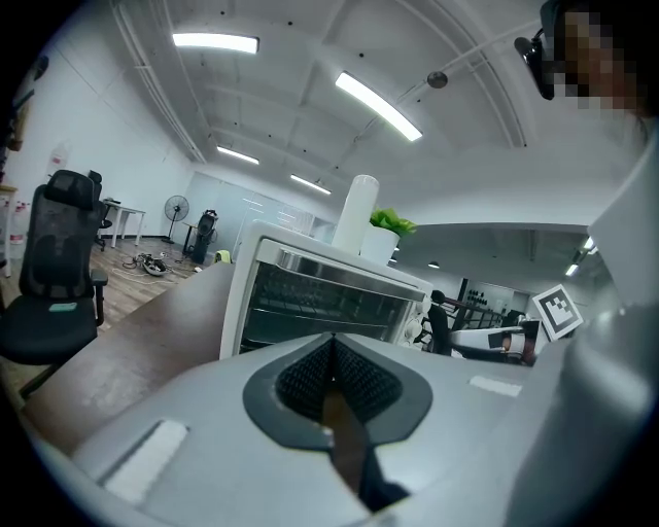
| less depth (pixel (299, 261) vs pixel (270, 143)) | pixel (299, 261) |
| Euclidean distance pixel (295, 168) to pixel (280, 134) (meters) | 1.41 |
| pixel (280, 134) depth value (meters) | 3.30 |
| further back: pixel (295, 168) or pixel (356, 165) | pixel (295, 168) |
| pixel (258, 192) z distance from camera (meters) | 4.54 |
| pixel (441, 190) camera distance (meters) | 2.32 |
